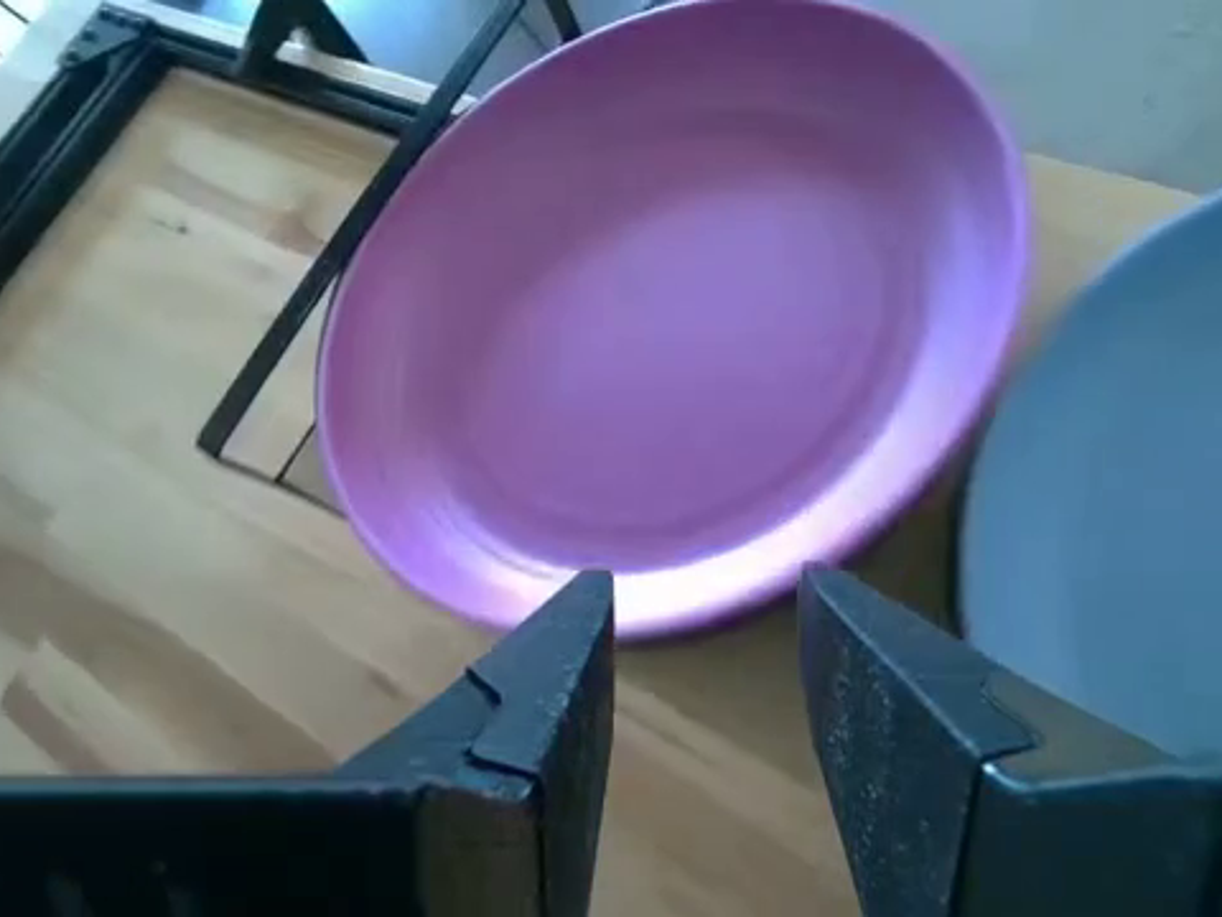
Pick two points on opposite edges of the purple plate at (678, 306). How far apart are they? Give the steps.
True span ≈ 18.6 cm
Opposite edges: (369, 546), (974, 92)
Span in pixels = √((974 - 369)² + (546 - 92)²) = 756 px
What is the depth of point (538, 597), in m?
0.20
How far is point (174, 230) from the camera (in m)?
0.56
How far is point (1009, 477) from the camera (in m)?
0.18
